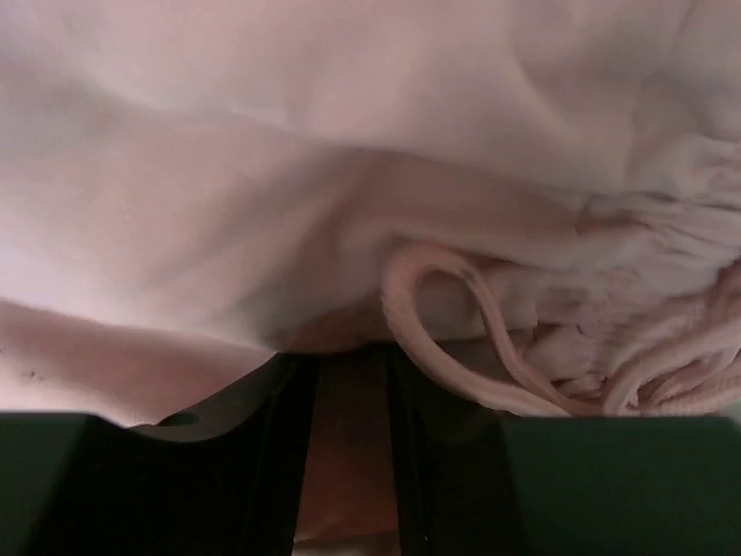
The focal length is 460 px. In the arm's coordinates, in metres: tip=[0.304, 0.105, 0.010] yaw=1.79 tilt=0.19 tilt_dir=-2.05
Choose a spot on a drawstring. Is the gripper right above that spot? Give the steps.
Drawstring: at (706, 385)
Where the gripper would land: (351, 335)
Gap right in the image ~ 0.097 m
Gap up in the image ~ 0.016 m (as if seen from straight overhead; perspective puts the point's pixel below the landing spot)
Image right, in the arm's axes = (cos(yaw), sin(yaw)) = (cos(1.79), sin(1.79)) = (-0.217, 0.976)
Image up, in the arm's axes = (-sin(yaw), cos(yaw)) = (-0.976, -0.217)
Move = gap right * image right + gap up * image up = 0.097 * (-0.217, 0.976) + 0.016 * (-0.976, -0.217) = (-0.037, 0.091) m
New position = tip + move = (0.304, 0.105) + (-0.037, 0.091) = (0.267, 0.196) m
Length of the move = sqrt((-0.037)**2 + 0.091**2) = 0.098 m
Lined up (within 0.02 m)? 0.098 >= 0.02, so no
